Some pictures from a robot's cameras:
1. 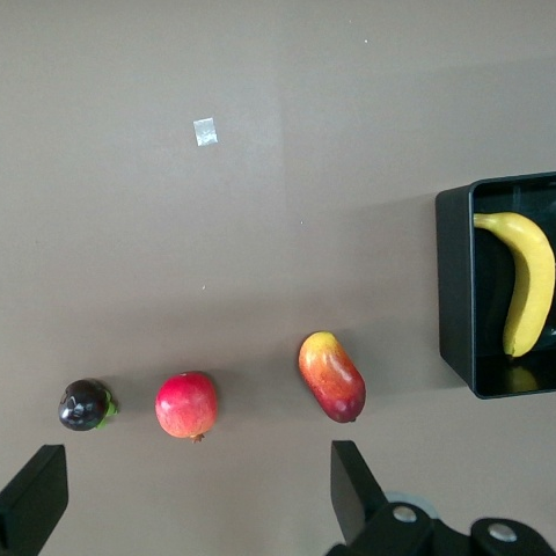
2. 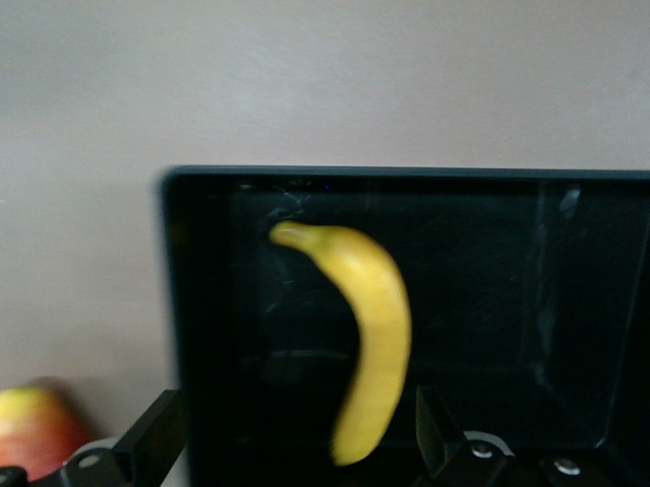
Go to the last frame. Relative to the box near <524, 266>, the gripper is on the left.
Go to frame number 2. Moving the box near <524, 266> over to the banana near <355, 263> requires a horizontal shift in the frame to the left.
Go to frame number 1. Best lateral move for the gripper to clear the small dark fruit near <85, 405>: right.
